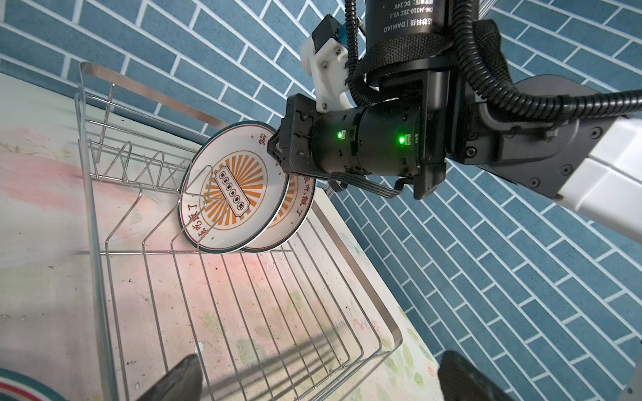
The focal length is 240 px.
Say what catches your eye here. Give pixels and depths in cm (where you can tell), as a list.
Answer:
- rack [94, 217]
- plates [230, 195]: 34.1 cm

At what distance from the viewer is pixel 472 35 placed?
0.14 metres

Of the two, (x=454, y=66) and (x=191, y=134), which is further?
(x=191, y=134)

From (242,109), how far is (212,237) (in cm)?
34.9

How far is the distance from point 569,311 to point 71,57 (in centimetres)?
101.4

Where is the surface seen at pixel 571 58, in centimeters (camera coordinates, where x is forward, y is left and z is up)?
(59.5, -57.5, 30.3)

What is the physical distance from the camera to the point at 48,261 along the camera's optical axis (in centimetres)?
22.4

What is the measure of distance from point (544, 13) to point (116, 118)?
96.5cm

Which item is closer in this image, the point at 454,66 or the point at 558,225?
the point at 454,66

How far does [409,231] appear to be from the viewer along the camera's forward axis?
0.74m

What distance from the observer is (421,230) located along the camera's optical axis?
71.7cm

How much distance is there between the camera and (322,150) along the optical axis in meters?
0.21

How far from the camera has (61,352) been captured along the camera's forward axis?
0.610ft

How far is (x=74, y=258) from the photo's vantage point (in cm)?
24.0

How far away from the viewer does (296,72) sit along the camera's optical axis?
580mm

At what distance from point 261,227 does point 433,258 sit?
568 mm

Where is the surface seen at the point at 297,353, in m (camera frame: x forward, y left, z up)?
(0.330, 0.034, -0.202)

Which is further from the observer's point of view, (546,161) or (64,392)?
(64,392)
